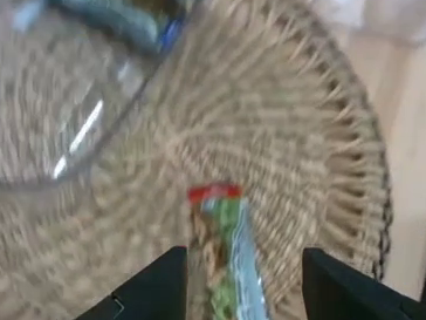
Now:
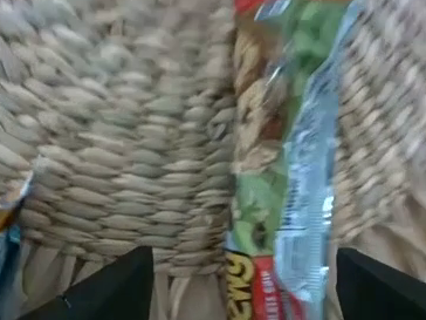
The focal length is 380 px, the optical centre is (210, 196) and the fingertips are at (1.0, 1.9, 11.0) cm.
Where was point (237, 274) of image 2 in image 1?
out of view
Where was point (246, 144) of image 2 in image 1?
[211, 273]
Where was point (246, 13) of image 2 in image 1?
[196, 206]
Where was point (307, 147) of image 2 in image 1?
[241, 262]
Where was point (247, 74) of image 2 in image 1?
[203, 239]
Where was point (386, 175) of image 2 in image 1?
[289, 260]
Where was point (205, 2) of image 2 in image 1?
[174, 204]
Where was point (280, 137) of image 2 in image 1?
[226, 263]
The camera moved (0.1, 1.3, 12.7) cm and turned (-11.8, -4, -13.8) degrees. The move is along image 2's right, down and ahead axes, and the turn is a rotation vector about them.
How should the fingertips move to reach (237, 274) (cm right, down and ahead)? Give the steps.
Match in image 1: out of view, so can't triangulate
Depth by eye ≈ 11.4 cm
Right of the camera = (x − centre x) × depth ÷ focal length = (237 − 210) × 11.4 ÷ 380 = 0.8 cm
Down from the camera = (y − centre y) × depth ÷ focal length = (274 − 196) × 11.4 ÷ 380 = 2.3 cm
From the fingertips = (right, down, depth) − fingertips = (0.8, 2.3, 11.4) − (1.0, 1.9, 11.0) = (-0.2, 0.4, 0.4) cm
Would closing now pinch that exact spot? yes
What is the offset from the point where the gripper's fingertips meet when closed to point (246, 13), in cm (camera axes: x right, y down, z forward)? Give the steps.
Match in image 1: (196, 206)
Lens distortion: small
Corrected for the turn = (196, 206) rotated by (11.8, 4, 13.8) degrees = (230, 127)
Parallax in y = 127 − 13 = 114 px
Pixels from centre = 127 − 196 = -69 px
Depth = (focal length × move down − pixels from centre × move ahead) ÷ parallax = (380 × 1.3 − (-69) × 12.7) ÷ 114 = (494 − (-876.3)) ÷ 114 = 1370.3 ÷ 114 = 12.0 cm
Right of the camera = (x − centre x) × depth ÷ focal length = (246 − 210) × 12.0 ÷ 380 = 1.1 cm
Down from the camera = (y − centre y) × depth ÷ focal length = (13 − 196) × 12.0 ÷ 380 = -5.8 cm
From the fingertips = (right, down, depth) − fingertips = (1.1, -5.8, 12.0) − (1.0, 1.9, 11.0) = (0.1, -7.7, 1.0) cm
Would closing now pinch that exact spot? no
